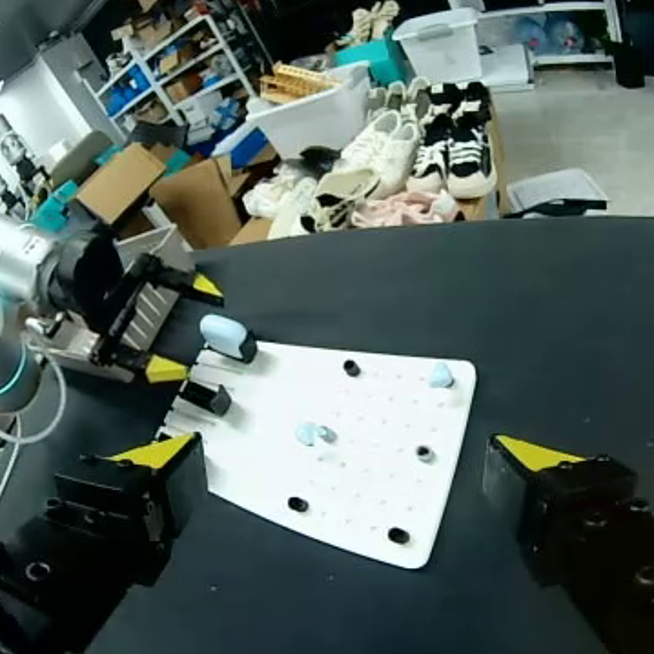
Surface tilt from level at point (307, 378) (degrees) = 1
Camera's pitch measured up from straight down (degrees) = 45
